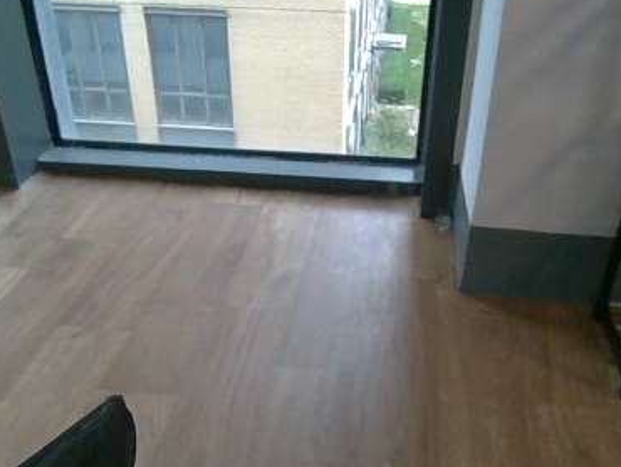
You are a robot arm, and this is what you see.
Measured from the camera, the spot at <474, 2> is 110 centimetres away.
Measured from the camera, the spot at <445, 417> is 77 centimetres away.
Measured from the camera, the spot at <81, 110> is 155 centimetres away.
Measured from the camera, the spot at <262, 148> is 150 centimetres away.
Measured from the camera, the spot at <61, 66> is 150 centimetres away.
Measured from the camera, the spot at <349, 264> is 111 centimetres away.
